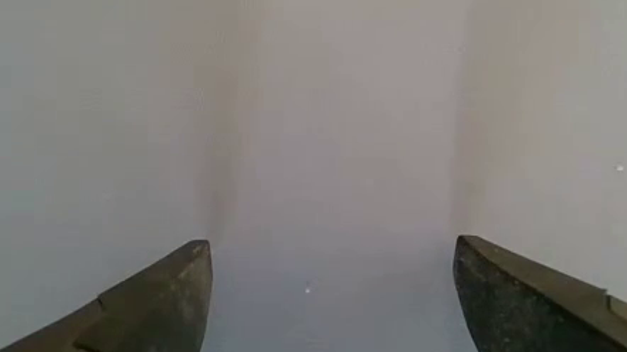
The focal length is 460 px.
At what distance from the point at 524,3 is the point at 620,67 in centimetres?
3.2

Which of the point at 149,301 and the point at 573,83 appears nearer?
the point at 149,301

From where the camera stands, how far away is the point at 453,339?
0.117 m

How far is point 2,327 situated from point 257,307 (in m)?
0.066

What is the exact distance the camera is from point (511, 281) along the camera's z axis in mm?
84

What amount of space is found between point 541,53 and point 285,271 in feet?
0.307

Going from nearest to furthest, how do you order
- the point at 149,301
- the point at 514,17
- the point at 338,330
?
1. the point at 149,301
2. the point at 338,330
3. the point at 514,17

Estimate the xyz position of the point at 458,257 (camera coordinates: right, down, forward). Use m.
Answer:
(0.033, 0.019, 0.107)

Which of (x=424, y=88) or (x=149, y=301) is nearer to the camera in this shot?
(x=149, y=301)

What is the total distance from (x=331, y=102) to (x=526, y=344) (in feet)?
0.246

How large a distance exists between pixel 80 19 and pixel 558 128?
5.42 inches

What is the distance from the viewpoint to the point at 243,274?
117 mm

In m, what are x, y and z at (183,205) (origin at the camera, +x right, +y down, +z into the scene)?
(-0.035, 0.008, 0.120)

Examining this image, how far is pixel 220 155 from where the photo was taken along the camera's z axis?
12.3 cm

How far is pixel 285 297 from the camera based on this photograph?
116 millimetres

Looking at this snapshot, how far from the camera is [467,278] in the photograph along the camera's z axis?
0.102 meters

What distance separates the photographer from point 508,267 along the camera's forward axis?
89 millimetres

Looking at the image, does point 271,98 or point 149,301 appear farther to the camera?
point 271,98

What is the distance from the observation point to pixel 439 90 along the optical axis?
13.0cm

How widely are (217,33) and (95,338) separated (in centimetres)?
9.5

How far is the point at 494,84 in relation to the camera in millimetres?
131

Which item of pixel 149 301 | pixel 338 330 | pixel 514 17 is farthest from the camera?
pixel 514 17

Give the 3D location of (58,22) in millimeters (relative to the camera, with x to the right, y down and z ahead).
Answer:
(-74, -45, 129)
